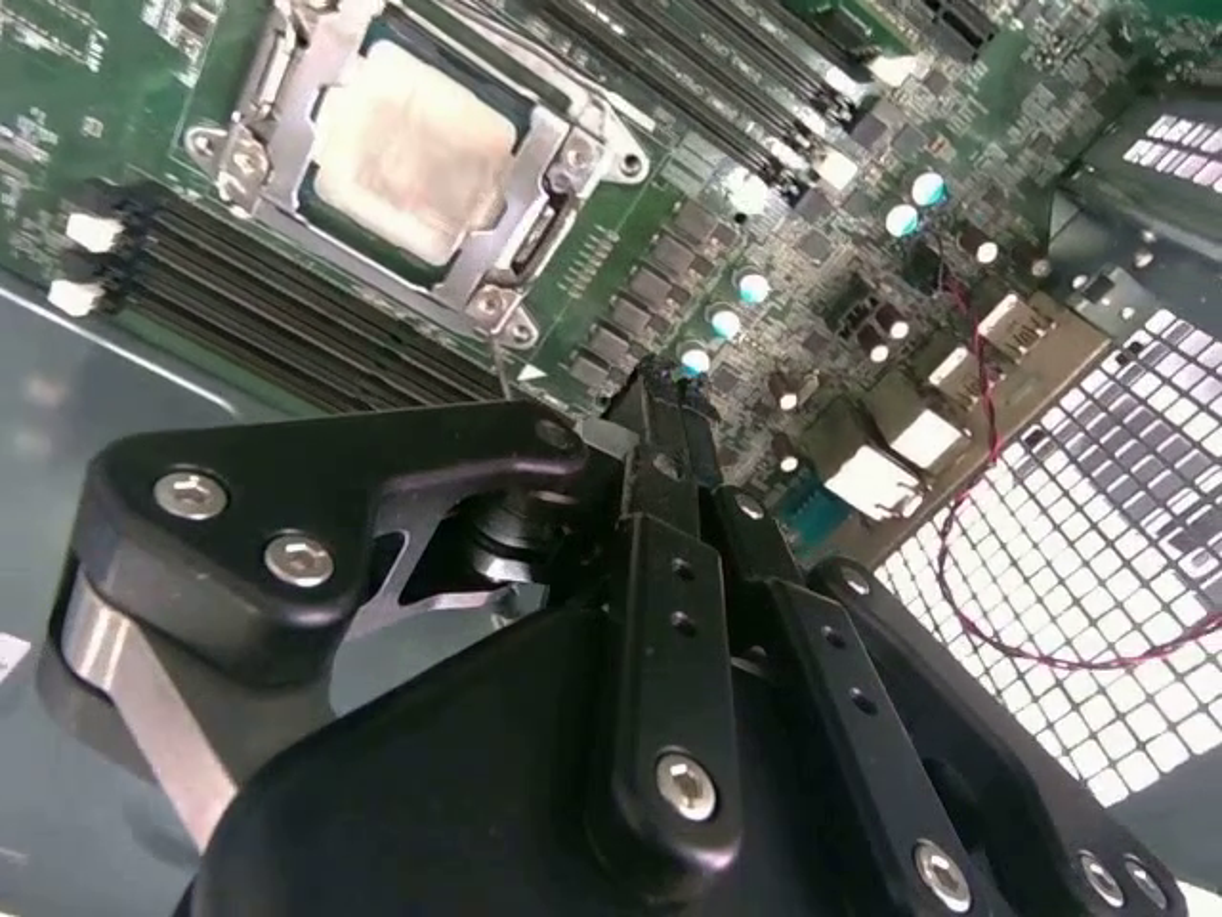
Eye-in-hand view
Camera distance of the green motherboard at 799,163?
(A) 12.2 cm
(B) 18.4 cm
(B) 18.4 cm
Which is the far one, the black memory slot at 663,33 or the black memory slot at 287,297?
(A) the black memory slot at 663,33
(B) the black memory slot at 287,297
(B) the black memory slot at 287,297
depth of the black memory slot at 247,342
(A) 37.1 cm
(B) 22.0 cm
(B) 22.0 cm
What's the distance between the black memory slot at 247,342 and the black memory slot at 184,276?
2.4 cm
